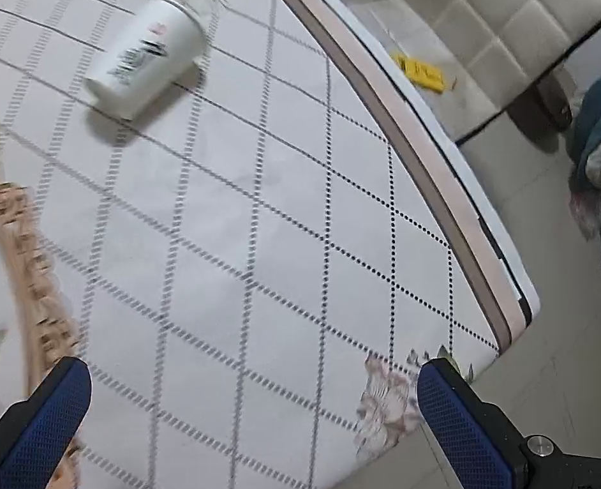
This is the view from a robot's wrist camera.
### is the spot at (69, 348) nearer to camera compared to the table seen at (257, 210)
yes

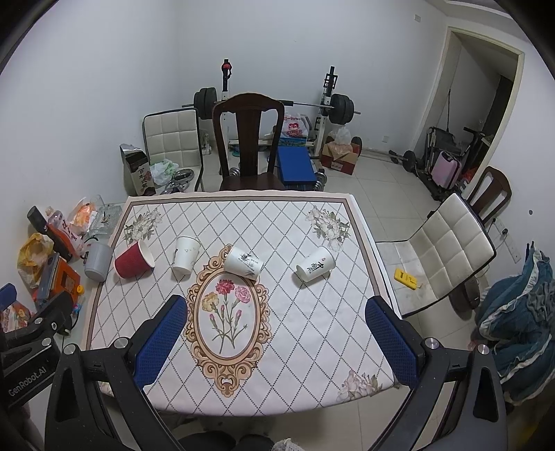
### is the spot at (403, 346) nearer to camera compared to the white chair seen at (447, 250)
yes

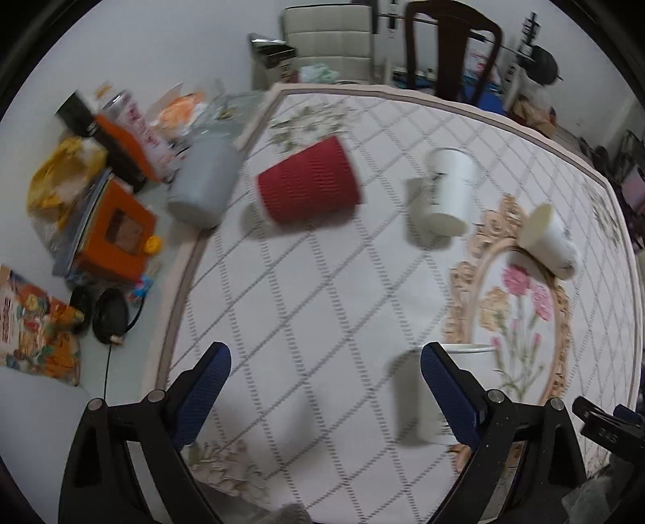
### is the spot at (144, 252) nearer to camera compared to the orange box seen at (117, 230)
no

